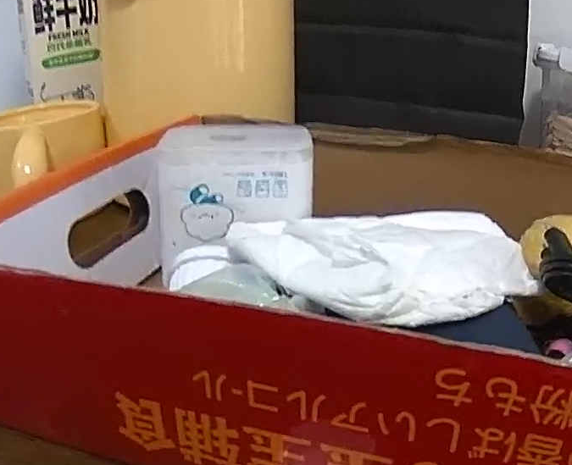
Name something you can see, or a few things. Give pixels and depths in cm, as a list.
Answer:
- red cardboard box (458, 448): 14.3 cm

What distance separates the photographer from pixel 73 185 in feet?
0.92

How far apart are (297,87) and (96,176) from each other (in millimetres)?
274

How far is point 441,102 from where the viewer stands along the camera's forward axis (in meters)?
0.49

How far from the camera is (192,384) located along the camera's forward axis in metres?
0.17

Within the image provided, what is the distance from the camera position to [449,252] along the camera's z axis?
0.726 feet

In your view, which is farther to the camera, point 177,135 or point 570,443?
point 177,135

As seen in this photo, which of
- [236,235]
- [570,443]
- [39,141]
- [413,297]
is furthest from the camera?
[39,141]

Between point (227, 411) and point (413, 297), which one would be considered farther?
point (413, 297)

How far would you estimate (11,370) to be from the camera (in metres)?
0.20

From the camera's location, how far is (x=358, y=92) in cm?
51.7

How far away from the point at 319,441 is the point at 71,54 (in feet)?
1.52

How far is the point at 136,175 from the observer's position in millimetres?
325

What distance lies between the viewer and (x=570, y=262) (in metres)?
0.21

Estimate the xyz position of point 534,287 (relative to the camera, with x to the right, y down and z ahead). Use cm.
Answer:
(9.2, 1.8, 22.3)

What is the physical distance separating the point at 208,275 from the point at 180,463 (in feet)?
0.24

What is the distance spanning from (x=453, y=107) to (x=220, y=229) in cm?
30.1

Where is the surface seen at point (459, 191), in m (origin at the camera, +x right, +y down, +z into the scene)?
(0.098, -0.026, 0.351)
